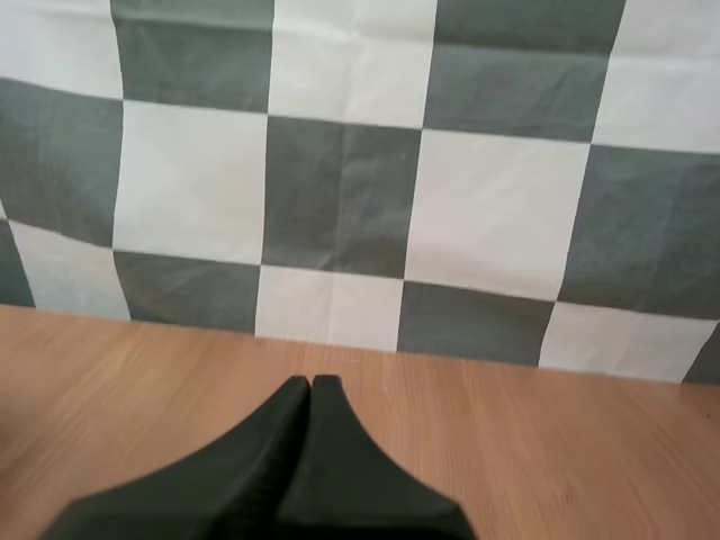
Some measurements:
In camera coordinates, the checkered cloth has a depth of 0.420 m.
